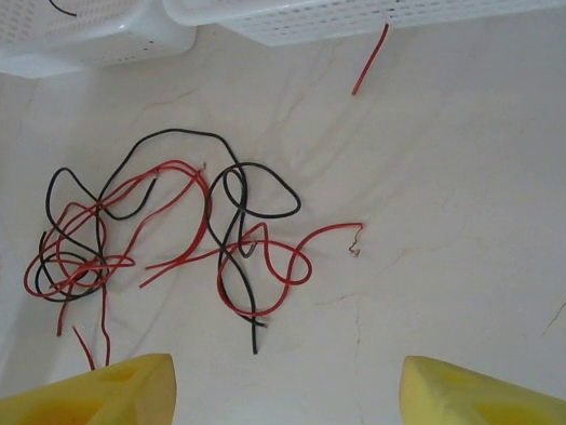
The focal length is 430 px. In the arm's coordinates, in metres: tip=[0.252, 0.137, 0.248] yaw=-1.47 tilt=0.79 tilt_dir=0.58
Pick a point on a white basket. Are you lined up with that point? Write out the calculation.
White basket: pixel (278, 4)
Where the gripper would land, going straight down: (423, 336)
Offset right in the picture: about -0.067 m
Offset up in the picture: about 0.214 m
Picture right, in the arm's axes = (cos(yaw), sin(yaw)) = (cos(-1.47), sin(-1.47)) = (0.101, -0.995)
Picture up, in the arm's axes = (-sin(yaw), cos(yaw)) = (0.995, 0.101)
Move = offset right * picture right + offset up * picture up = -0.067 * (0.101, -0.995) + 0.214 * (0.995, 0.101) = (0.206, 0.088) m
Target = tip + move = (0.252, 0.137) + (0.206, 0.088) = (0.458, 0.225) m
Distance to move = sqrt(0.206^2 + 0.088^2) = 0.224 m
Lined up (within 0.02 m)? 0.224 >= 0.02, so no
